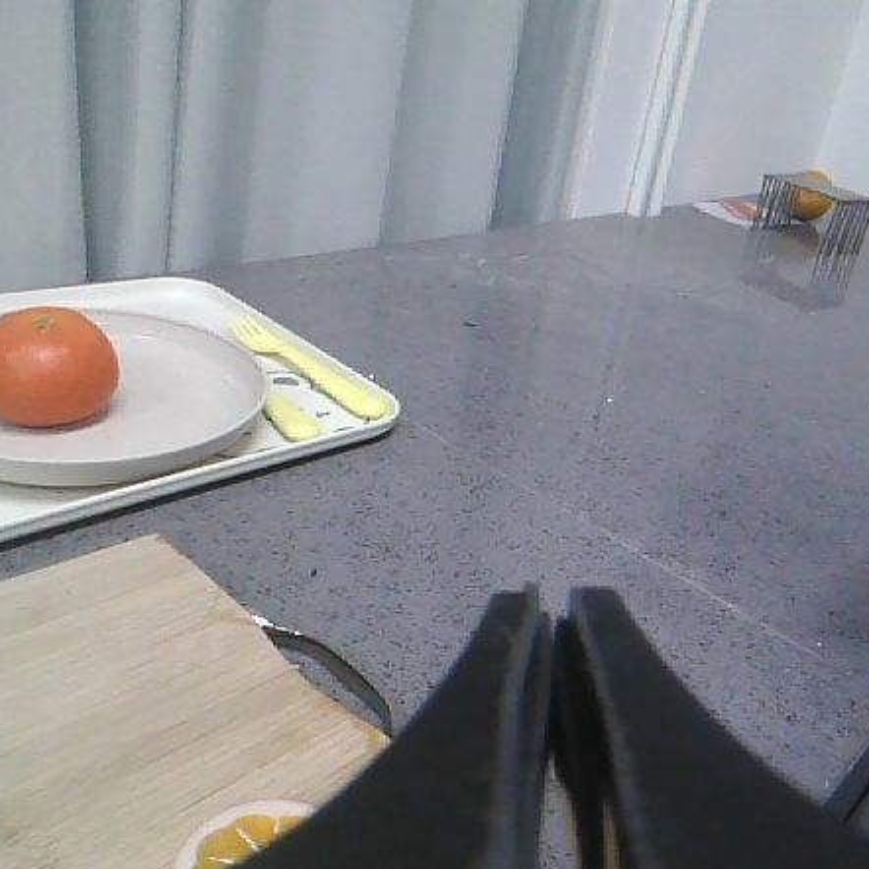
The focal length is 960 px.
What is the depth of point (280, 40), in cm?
80.4
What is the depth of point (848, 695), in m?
0.46
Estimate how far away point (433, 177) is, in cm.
101.7
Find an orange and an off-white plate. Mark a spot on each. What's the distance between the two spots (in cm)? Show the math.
Orange: pixel (46, 362), depth ≈ 50.1 cm
Off-white plate: pixel (189, 394), depth ≈ 60.4 cm
Gap across the image ≈ 3.7 cm
Depth gap = 60.4 - 50.1 = 10.3 cm
Distance = sqrt(gap across the image^2 + depth gap^2) = sqrt(3.7^2 + 10.3^2) = 10.9 cm
